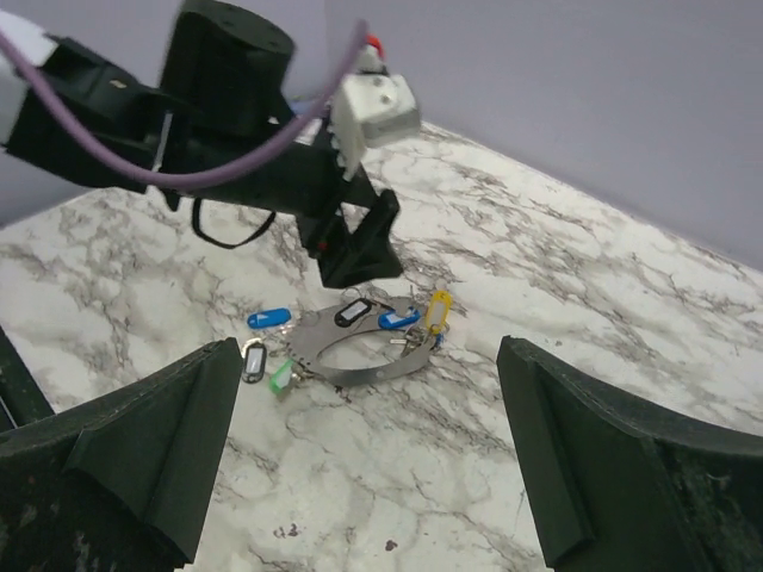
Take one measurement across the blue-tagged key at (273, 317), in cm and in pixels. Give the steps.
True size ≈ 5.0 cm
Endpoints: (247, 322), (292, 314)
Size in pixels = √((292 - 247)² + (322 - 314)²) = 46 px
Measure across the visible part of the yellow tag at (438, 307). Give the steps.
True size ≈ 4.7 cm
Endpoints: (432, 332), (443, 291)
Size in pixels = √((443 - 432)² + (332 - 291)²) = 42 px
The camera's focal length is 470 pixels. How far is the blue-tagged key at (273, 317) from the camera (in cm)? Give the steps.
Depth = focal length · true size / size in pixels = 470 · 5.0 / 46 = 51.1 cm
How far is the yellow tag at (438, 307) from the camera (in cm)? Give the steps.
Depth = focal length · true size / size in pixels = 470 · 4.7 / 42 = 52.6 cm
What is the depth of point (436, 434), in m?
0.435
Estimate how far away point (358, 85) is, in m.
0.306
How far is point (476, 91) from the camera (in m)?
0.769
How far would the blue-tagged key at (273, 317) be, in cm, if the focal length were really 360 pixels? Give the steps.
Depth = focal length · true size / size in pixels = 360 · 5.0 / 46 = 39.1 cm
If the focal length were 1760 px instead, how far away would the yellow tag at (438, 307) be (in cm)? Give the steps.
Depth = focal length · true size / size in pixels = 1760 · 4.7 / 42 = 197.0 cm
